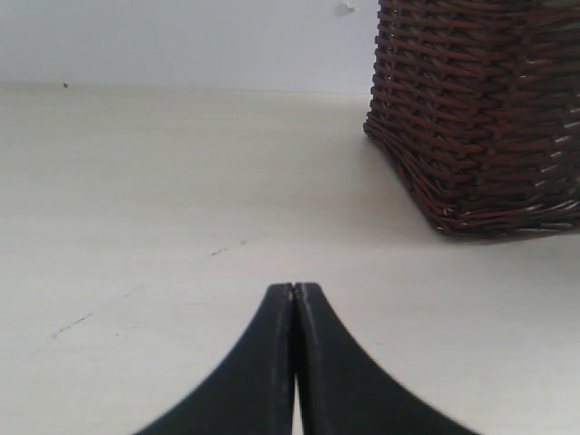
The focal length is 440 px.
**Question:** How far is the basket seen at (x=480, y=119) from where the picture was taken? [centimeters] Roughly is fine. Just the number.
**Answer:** 35

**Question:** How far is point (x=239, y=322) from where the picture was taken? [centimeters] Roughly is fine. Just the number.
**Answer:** 32

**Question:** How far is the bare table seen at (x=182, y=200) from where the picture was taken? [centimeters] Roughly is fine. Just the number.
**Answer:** 43

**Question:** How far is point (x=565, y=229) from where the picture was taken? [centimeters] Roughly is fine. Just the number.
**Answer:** 43

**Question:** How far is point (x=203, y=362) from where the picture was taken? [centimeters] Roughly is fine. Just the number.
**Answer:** 29

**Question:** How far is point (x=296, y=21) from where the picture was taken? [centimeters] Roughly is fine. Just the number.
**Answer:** 62

